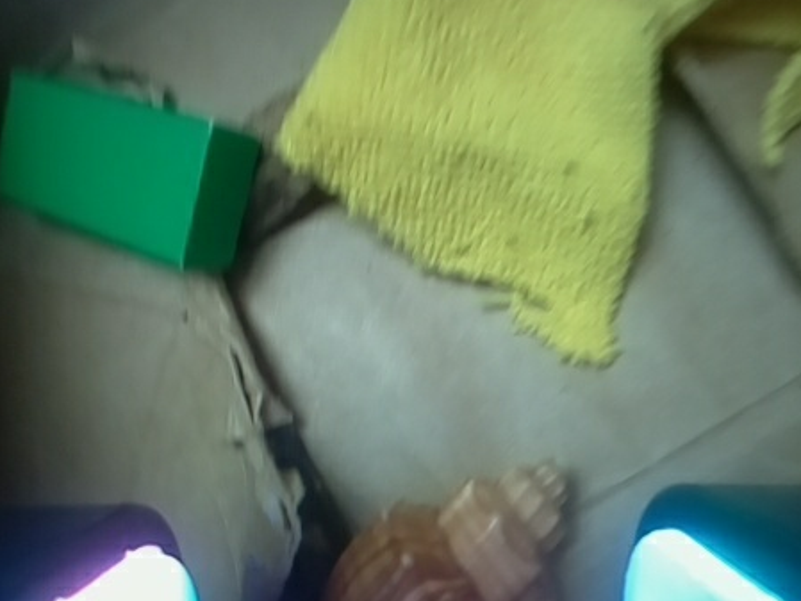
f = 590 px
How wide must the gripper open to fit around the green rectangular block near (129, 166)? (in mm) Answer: ~30 mm
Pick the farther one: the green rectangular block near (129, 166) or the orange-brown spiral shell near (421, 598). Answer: The green rectangular block
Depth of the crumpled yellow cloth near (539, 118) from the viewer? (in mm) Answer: ~106 mm
